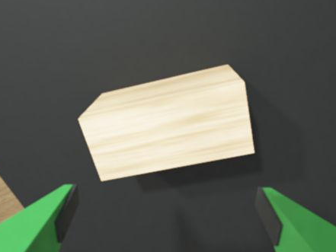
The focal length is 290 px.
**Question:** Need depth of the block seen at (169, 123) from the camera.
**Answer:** 6.9 inches

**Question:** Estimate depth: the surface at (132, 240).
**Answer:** 11.3 inches

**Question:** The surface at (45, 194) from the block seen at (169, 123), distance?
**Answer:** 6.6 inches

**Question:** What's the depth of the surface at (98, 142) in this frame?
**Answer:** 7.1 inches

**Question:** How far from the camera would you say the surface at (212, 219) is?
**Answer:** 10.8 inches

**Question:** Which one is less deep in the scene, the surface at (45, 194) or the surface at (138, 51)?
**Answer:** The surface at (138, 51)

